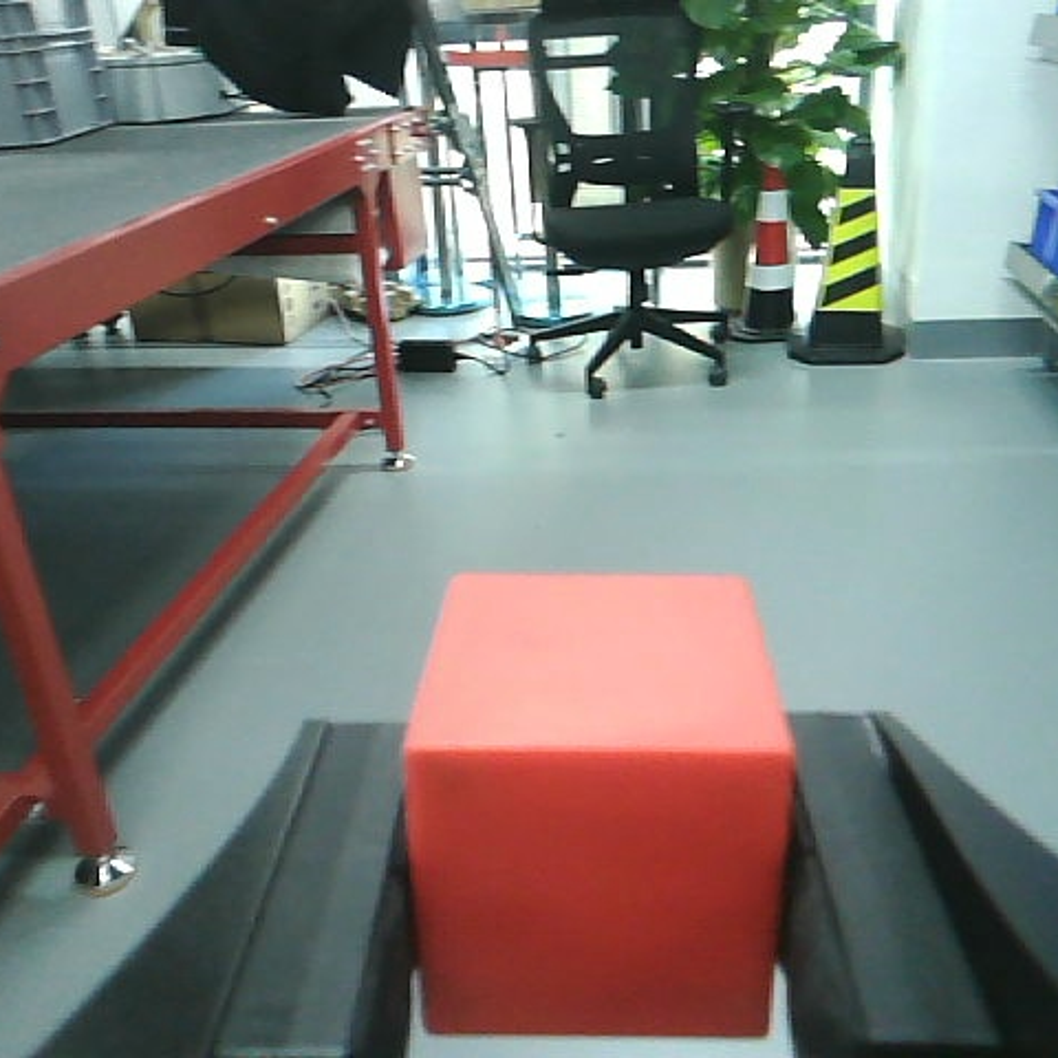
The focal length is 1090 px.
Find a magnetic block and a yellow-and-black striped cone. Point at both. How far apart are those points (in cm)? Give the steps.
Magnetic block: at (600, 750), depth ≈ 10.6 cm
Yellow-and-black striped cone: at (845, 325), depth ≈ 324.5 cm
Gap in the image plane ≈ 93.0 cm
Depth gap = 324.5 − 10.6 = 313.9 cm
Straight-line distance = √(gap in the image plane² + depth gap²) = √(93.0² + 313.9²) = 327.4 cm
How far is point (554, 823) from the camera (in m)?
0.109
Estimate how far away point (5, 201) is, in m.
1.802
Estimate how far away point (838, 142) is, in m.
3.500
